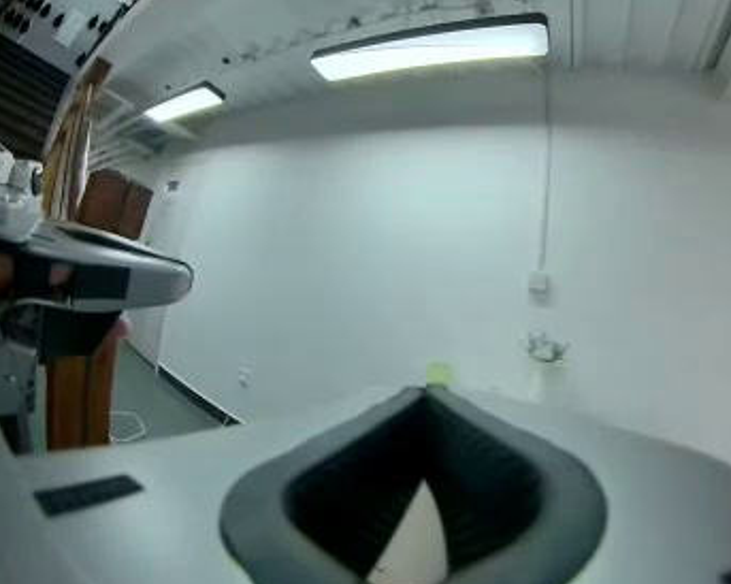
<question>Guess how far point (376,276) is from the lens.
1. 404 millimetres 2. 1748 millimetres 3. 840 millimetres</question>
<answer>2.</answer>
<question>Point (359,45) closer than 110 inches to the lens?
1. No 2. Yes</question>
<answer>2.</answer>
